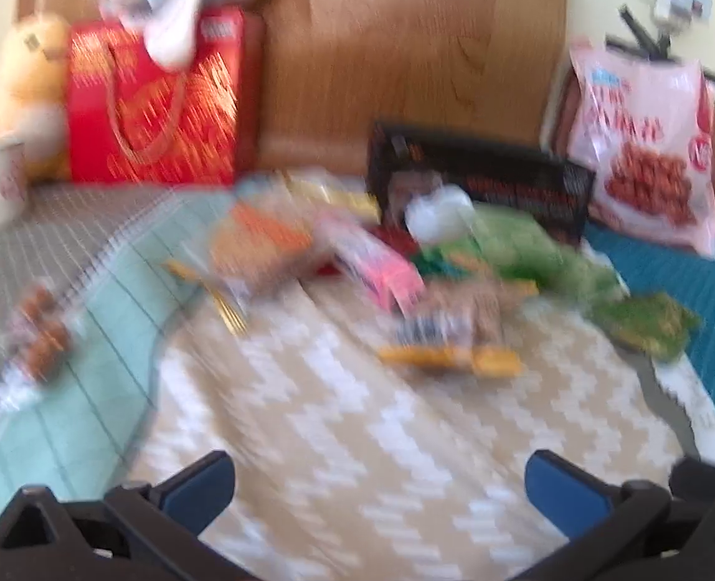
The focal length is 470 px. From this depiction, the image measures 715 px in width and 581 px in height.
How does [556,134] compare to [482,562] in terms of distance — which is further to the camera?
[556,134]

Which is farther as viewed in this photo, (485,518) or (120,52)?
(120,52)

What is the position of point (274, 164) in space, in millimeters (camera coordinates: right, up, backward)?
(-104, 159, -565)

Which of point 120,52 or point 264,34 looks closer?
point 120,52

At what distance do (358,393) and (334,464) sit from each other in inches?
1.59

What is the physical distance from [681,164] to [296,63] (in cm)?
46.6

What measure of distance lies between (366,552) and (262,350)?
0.386ft

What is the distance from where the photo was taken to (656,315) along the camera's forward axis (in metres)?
0.275

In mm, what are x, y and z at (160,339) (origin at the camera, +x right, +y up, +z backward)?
(-95, -21, -208)

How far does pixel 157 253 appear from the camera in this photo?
30.2cm

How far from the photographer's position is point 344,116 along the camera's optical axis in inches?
21.69

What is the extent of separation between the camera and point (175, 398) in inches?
7.13

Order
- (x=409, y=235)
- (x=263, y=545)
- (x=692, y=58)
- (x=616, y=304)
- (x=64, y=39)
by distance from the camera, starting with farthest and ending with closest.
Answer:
1. (x=692, y=58)
2. (x=64, y=39)
3. (x=409, y=235)
4. (x=616, y=304)
5. (x=263, y=545)

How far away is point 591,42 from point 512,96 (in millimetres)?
133

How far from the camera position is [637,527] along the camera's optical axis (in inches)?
2.59

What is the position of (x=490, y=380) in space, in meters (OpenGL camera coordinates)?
(0.067, -0.044, -0.223)

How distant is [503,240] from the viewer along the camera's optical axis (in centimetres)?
29.2

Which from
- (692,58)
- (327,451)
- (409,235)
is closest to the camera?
(327,451)

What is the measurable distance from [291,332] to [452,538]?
0.136 m

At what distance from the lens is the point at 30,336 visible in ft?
0.644

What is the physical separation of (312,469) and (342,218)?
0.174 m

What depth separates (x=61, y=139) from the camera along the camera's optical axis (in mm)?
439

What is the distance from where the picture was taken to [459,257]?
0.301 m
